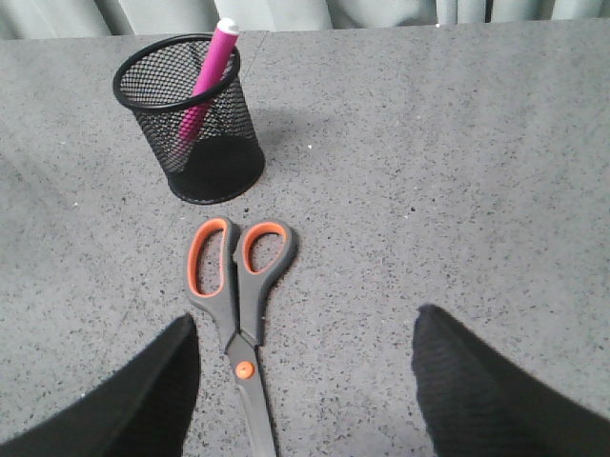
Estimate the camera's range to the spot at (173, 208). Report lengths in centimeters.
Around 37.4 centimeters.

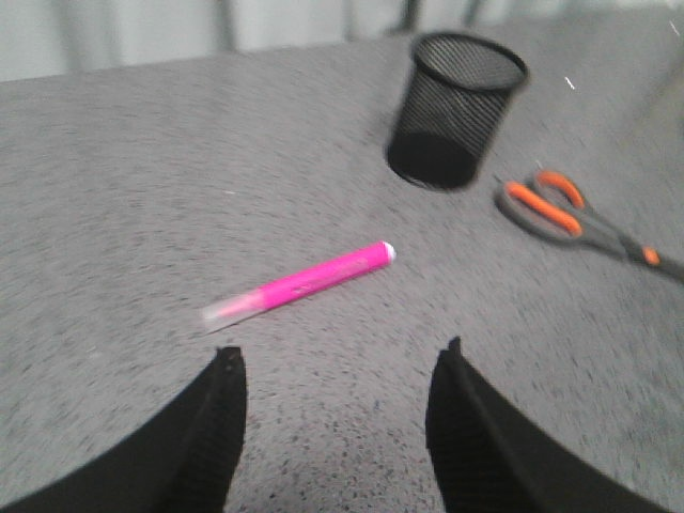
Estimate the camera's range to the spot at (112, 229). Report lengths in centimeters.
Around 34.9 centimeters.

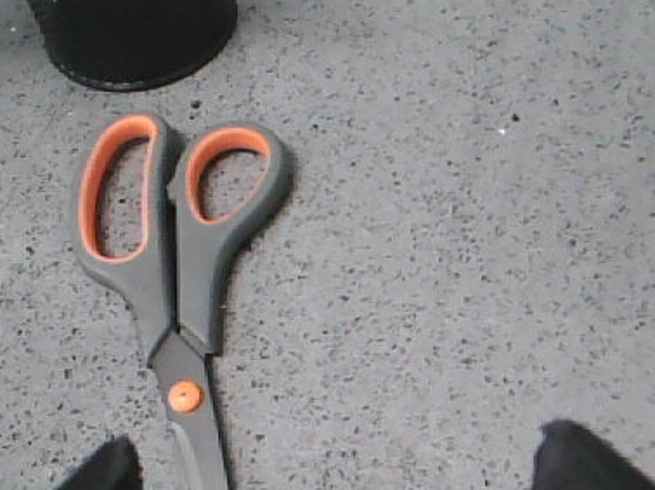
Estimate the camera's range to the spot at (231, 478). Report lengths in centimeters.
Around 25.1 centimeters.

